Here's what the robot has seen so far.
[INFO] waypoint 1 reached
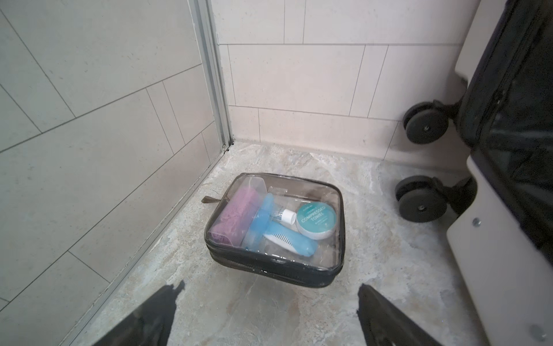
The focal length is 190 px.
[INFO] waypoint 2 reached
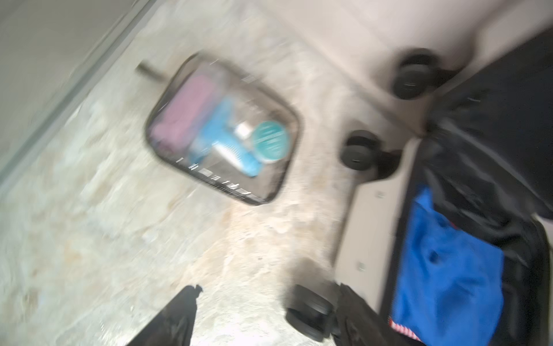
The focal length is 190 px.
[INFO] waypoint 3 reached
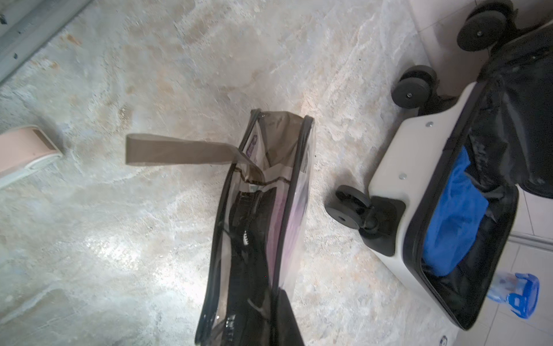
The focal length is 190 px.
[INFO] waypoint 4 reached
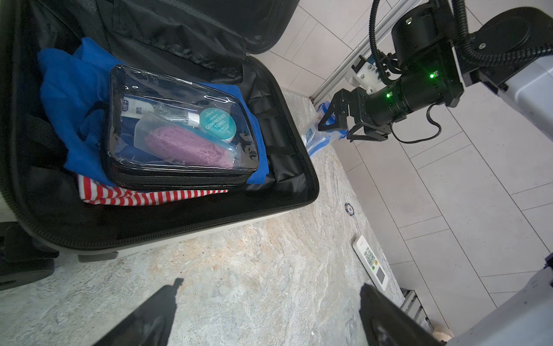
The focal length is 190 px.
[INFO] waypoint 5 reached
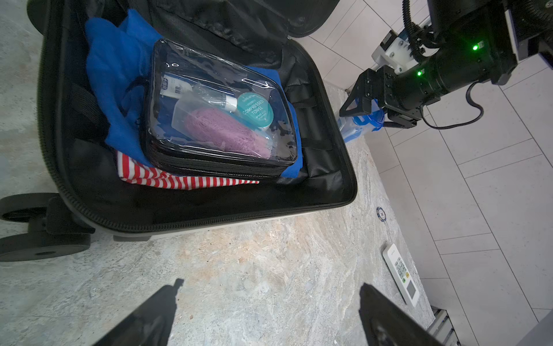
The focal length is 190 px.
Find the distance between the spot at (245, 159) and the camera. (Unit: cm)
22.5 centimeters
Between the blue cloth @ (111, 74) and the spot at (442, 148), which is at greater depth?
the spot at (442, 148)
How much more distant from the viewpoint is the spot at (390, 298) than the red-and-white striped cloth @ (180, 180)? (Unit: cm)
22.4 centimeters
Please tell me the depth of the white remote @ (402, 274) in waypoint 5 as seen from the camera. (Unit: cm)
47.4 centimeters
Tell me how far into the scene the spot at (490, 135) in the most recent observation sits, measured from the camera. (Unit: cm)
48.9 centimeters
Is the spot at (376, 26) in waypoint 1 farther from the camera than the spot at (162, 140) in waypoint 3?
yep
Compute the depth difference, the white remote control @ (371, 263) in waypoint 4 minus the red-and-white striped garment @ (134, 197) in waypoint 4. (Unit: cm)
29.3 centimeters
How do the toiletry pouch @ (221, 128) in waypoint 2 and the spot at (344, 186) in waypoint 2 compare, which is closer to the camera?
the toiletry pouch @ (221, 128) in waypoint 2
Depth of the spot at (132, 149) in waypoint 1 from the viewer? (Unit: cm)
29.6 centimeters
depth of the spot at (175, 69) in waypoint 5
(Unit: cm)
22.0 centimeters
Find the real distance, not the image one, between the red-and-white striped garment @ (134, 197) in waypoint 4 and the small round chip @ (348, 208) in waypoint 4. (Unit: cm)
54.6 centimeters
